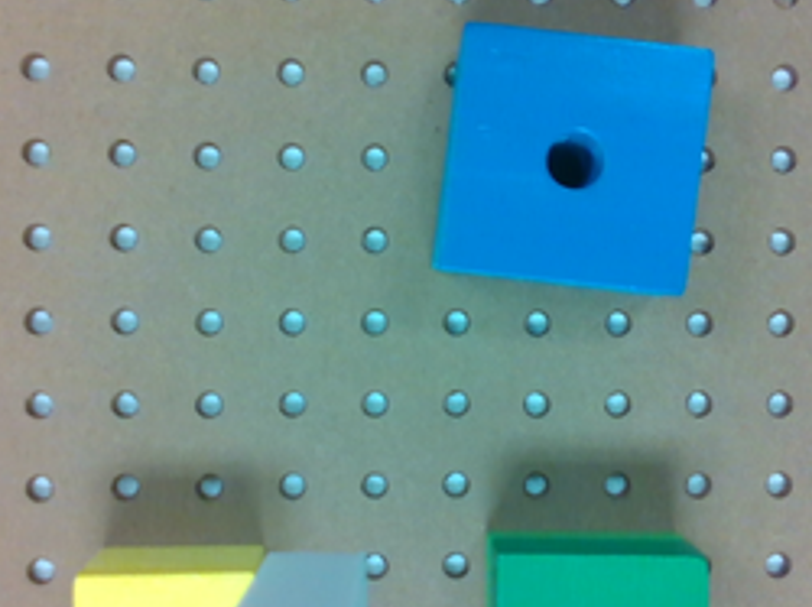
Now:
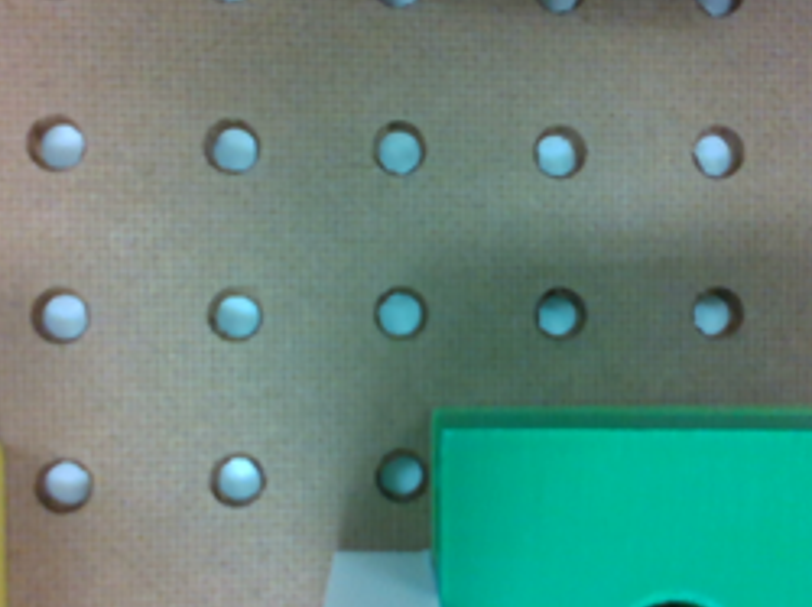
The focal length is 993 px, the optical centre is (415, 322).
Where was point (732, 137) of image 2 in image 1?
[625, 395]
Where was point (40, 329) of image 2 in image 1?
[282, 492]
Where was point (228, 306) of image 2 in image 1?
[371, 480]
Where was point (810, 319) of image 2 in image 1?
[665, 488]
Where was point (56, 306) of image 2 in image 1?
[289, 480]
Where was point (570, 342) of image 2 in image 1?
[541, 498]
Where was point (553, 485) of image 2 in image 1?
[524, 582]
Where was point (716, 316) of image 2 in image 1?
[617, 484]
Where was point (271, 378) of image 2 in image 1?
[392, 516]
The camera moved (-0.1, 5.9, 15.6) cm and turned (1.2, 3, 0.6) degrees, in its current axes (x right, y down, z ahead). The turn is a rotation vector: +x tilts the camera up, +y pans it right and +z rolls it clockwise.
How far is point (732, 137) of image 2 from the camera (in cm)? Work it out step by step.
Same point in image 1: (625, 395)
Lens distortion: small
Without the rotation = (625, 395) rotated by (-1.2, -3, -0.6) degrees = (572, 413)
Parallax in y = 413 − 137 = 276 px
Pixels from centre = 413 − 322 = 91 px
Depth = (focal length × move down − pixels from centre × move ahead) ÷ parallax = (993 × 5.9 − 91 × 15.6) ÷ 276 = (5858.7 − 1419.6) ÷ 276 = 4439.1 ÷ 276 = 16.1 cm
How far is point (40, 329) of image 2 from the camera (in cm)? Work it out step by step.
Same point in image 1: (282, 492)
Lens distortion: small
Without the rotation = (282, 492) rotated by (-1.2, -3, -0.6) degrees = (230, 517)
Parallax in x = 230 − 40 = 190 px
Pixels from centre = 230 − 415 = -185 px
Depth = (focal length × move right − pixels from centre × move ahead) ÷ parallax = (993 × (-0.1) − (-185) × 15.6) ÷ 190 = (-99.3 − (-2886)) ÷ 190 = 2786.7 ÷ 190 = 14.7 cm
